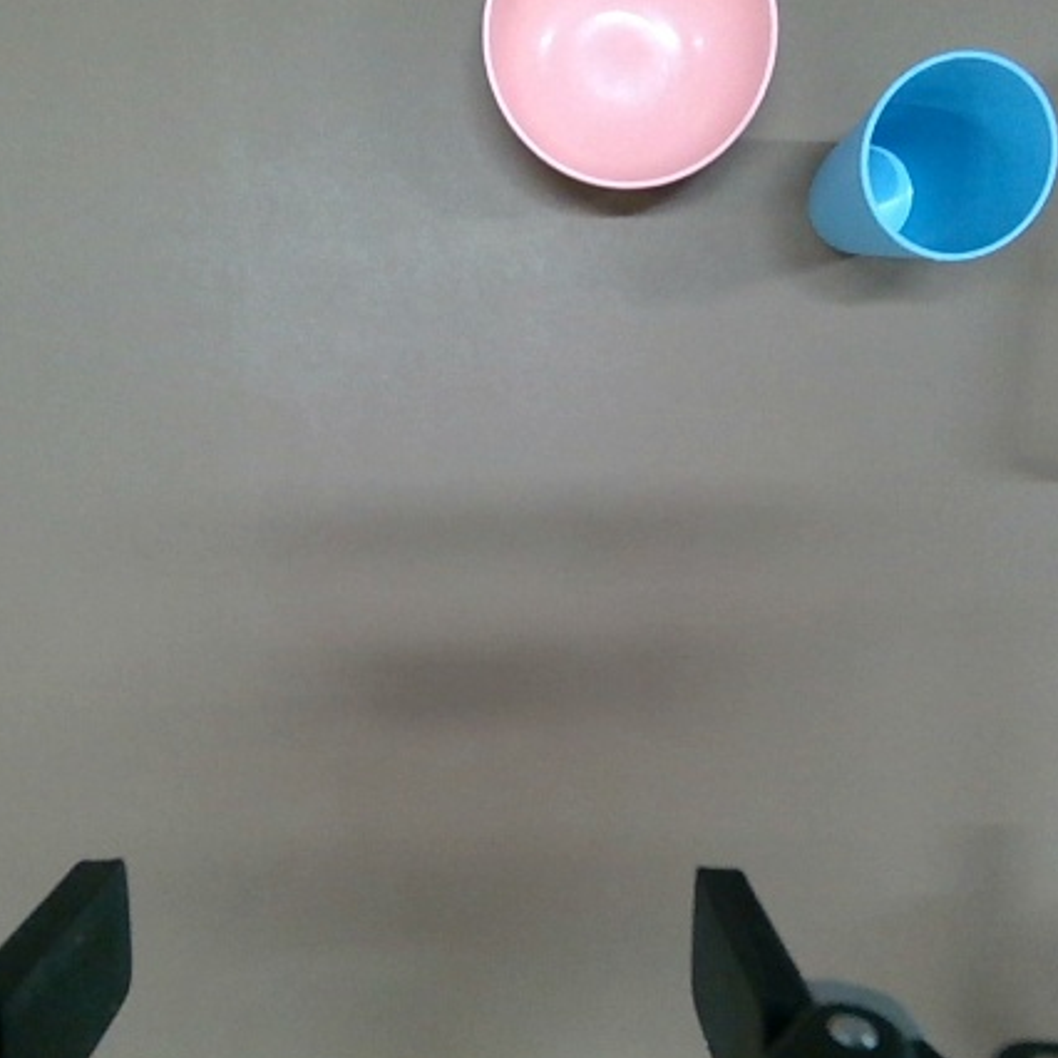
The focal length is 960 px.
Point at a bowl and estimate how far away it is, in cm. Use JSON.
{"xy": [629, 48], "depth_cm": 47.2}
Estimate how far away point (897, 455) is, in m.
0.524
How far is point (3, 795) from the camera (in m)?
0.557
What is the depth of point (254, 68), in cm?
48.7
